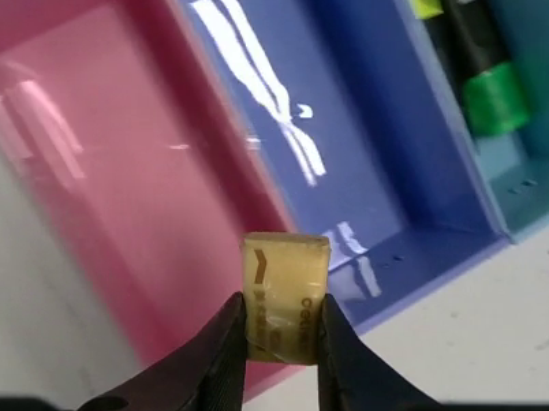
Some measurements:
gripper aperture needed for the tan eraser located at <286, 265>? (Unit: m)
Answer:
Roughly 0.020 metres.
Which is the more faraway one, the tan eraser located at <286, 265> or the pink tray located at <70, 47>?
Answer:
The more distant is the pink tray.
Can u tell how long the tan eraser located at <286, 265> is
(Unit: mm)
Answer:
Best guess, 34 millimetres.
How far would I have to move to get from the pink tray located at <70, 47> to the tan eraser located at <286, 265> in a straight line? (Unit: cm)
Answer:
That's roughly 16.4 centimetres.
